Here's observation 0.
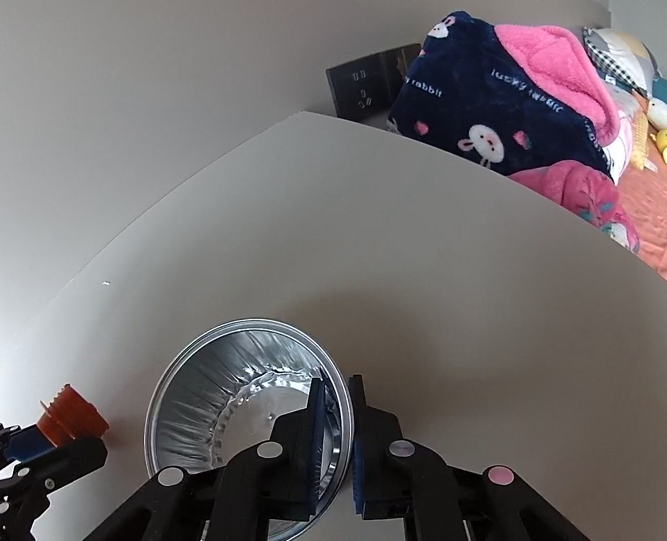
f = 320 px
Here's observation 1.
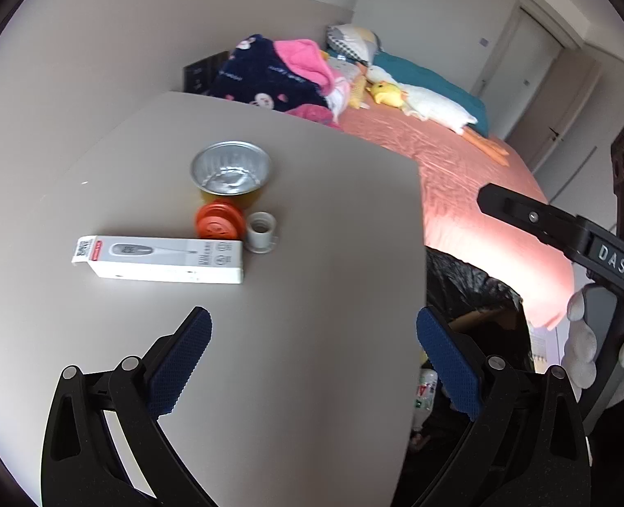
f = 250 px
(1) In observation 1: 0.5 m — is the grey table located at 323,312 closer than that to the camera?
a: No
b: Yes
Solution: b
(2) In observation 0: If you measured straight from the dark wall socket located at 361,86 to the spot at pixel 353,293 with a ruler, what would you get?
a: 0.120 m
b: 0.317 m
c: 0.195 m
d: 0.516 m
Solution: b
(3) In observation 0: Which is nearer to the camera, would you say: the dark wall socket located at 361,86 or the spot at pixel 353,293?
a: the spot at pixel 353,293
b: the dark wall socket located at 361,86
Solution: a
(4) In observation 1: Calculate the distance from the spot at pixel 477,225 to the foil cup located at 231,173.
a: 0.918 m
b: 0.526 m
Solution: a
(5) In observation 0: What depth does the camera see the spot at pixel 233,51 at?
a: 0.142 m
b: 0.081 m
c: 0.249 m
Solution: c
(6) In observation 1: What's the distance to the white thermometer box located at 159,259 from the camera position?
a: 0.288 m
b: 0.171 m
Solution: b
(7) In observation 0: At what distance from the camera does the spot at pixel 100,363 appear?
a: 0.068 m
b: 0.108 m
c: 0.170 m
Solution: c
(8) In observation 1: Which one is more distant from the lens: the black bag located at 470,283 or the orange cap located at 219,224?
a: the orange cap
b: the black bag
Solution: b
